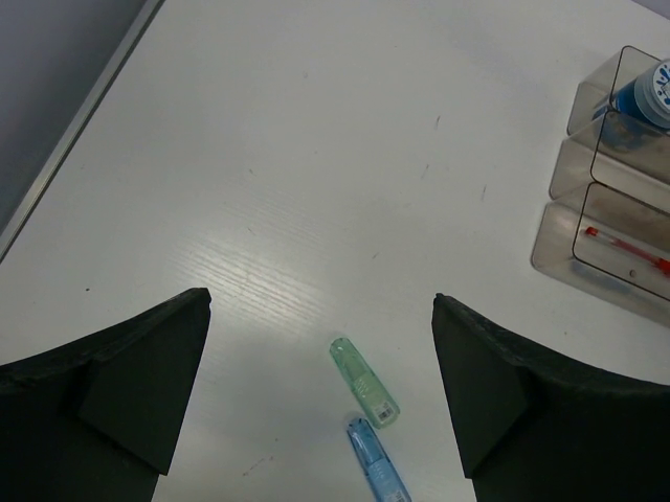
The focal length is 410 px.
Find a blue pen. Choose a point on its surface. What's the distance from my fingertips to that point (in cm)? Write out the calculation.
Where the fingertips would meet: at (318, 300), depth ≈ 14.9 cm
Blue pen: at (382, 476), depth ≈ 34.2 cm
Ahead = object depth - fingertip depth = 34.2 - 14.9 = 19.3 cm
Right of the fingertips ≈ 4.6 cm
Down from the fingertips ≈ 16.9 cm
Distance = √(ahead² + right² + down²) = √(19.3² + 4.6² + 16.9²) = 26.1 cm
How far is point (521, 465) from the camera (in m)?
0.08
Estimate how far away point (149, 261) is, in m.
0.36
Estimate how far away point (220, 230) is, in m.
0.37
